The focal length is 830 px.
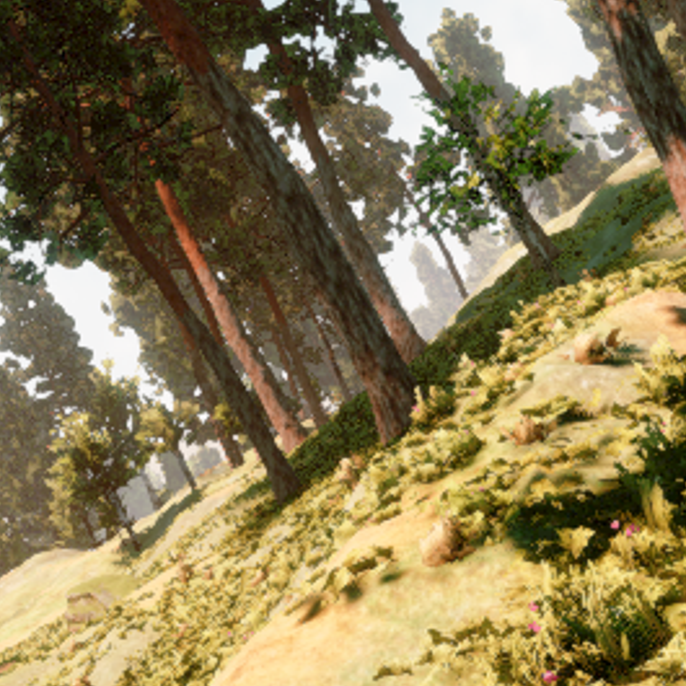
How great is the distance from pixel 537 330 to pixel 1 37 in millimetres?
16520

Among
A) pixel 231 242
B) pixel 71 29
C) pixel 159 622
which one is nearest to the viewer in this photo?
pixel 159 622

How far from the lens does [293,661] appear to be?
482 centimetres

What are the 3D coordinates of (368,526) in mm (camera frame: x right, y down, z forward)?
(203, 1569, 6962)

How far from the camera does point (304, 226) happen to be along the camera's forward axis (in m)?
20.8

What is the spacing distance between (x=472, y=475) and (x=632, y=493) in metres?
1.78

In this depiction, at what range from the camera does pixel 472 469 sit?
6785 millimetres

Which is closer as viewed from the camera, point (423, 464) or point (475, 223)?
point (423, 464)

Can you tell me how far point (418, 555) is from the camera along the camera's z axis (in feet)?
18.5

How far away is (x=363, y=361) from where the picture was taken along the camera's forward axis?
2050cm

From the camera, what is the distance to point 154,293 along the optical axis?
7781 cm

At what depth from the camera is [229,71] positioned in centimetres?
6213

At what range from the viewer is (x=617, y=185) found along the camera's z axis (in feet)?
127

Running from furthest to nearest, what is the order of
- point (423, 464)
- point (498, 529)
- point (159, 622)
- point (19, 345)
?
point (19, 345) > point (159, 622) > point (423, 464) > point (498, 529)

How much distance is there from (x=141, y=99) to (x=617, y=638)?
2616cm

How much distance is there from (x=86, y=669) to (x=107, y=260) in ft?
98.6

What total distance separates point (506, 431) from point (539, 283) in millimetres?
21805

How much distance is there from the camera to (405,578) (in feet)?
17.5

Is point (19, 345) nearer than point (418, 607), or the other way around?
point (418, 607)

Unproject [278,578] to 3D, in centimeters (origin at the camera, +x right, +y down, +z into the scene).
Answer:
(-107, 383, 1320)

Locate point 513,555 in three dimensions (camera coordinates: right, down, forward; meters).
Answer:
(1.06, 1.35, 5.21)

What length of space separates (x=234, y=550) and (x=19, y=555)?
5265cm

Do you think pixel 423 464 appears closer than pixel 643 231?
Yes
